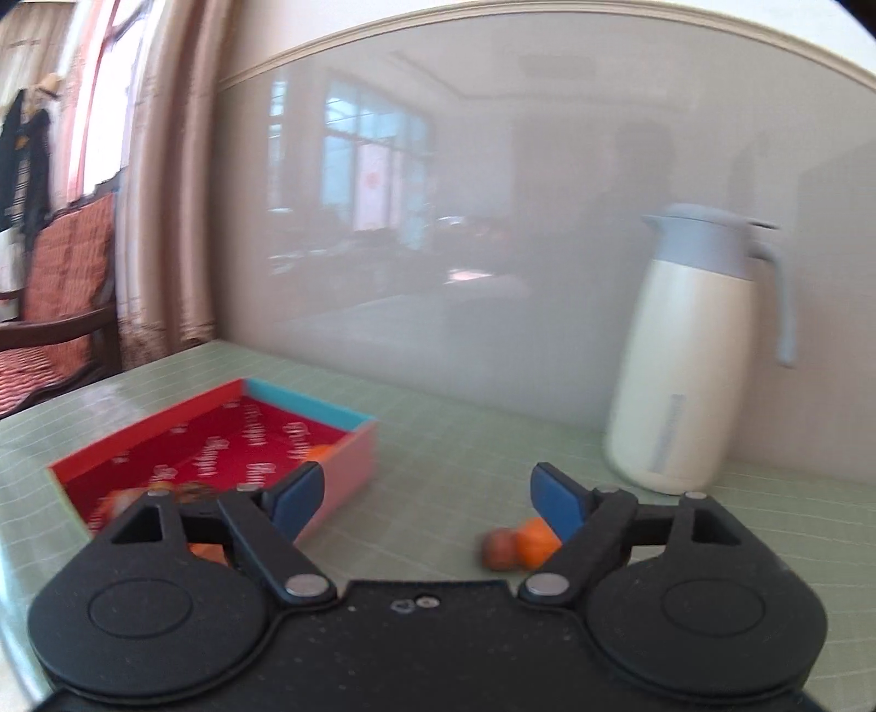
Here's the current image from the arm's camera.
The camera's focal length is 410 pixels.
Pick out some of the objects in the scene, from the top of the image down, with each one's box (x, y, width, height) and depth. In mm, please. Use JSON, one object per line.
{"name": "beige curtain", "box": [117, 0, 115, 368], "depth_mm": 674}
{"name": "white thermos jug", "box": [606, 204, 190, 290], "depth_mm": 306}
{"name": "red cardboard box", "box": [51, 379, 325, 158], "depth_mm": 407}
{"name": "orange fruit", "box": [307, 445, 26, 17], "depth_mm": 321}
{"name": "orange fruit", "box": [515, 518, 46, 52], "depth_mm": 248}
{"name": "brown round fruit", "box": [481, 528, 37, 43], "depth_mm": 248}

